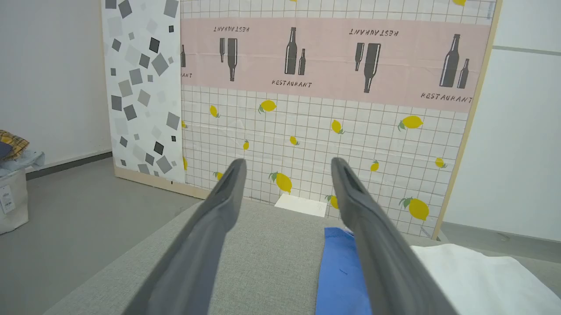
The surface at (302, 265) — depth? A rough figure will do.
approx. 14 in

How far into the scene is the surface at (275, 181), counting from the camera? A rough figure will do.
approx. 43 in

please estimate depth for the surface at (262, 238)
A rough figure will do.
approx. 16 in

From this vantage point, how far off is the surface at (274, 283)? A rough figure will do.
approx. 12 in

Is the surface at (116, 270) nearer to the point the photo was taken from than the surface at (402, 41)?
yep

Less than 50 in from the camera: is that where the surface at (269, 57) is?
yep

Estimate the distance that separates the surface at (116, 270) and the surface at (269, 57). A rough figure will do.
approx. 35 in

